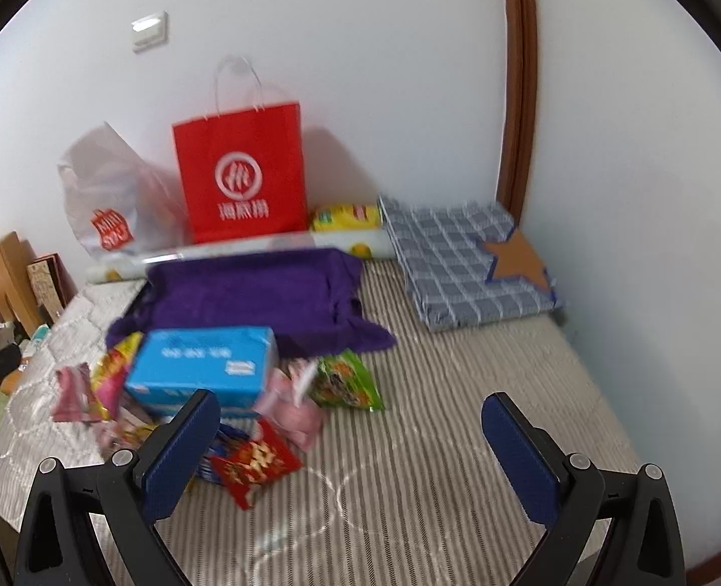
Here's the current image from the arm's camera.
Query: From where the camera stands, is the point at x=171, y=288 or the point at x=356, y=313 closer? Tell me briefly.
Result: It looks like the point at x=356, y=313 is nearer.
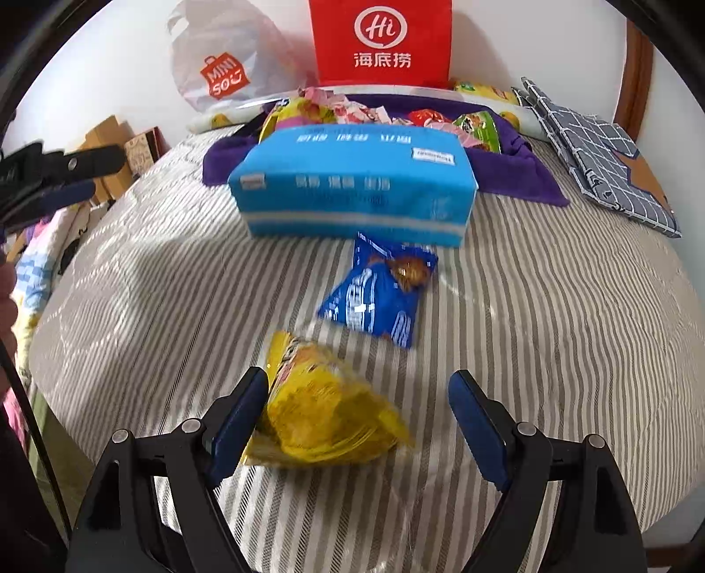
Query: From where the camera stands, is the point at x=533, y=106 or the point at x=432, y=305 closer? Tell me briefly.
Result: It looks like the point at x=432, y=305 is nearer.
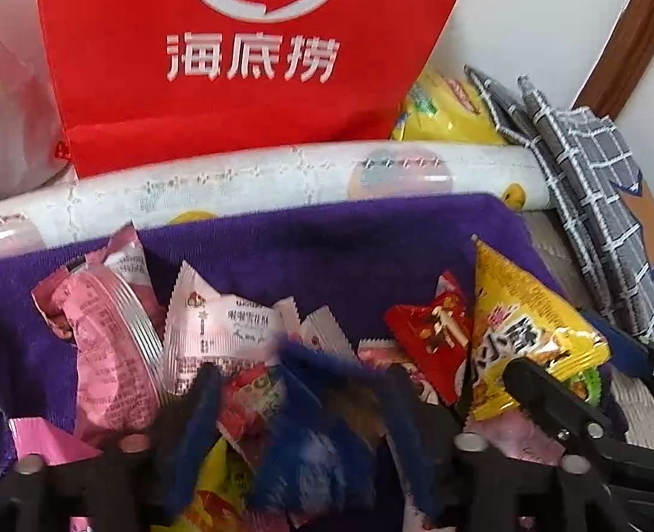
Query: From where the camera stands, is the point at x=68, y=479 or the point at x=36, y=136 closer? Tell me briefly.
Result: It looks like the point at x=68, y=479 is nearer.
